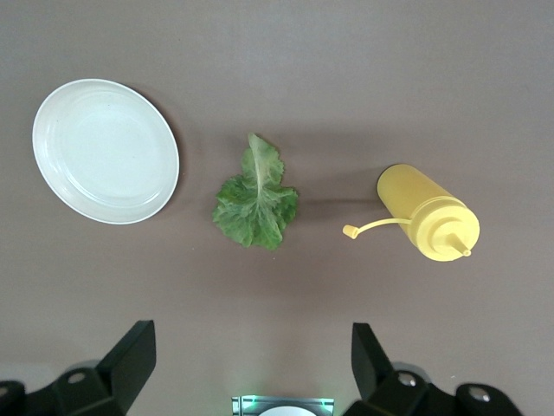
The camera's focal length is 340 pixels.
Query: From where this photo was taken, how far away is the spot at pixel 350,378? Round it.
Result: 62 cm
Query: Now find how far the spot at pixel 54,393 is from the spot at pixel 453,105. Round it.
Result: 49 cm
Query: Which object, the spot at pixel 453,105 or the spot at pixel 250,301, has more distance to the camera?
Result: the spot at pixel 250,301
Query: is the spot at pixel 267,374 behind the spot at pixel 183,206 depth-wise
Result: yes
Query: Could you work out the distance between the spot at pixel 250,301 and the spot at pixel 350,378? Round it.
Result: 25 cm
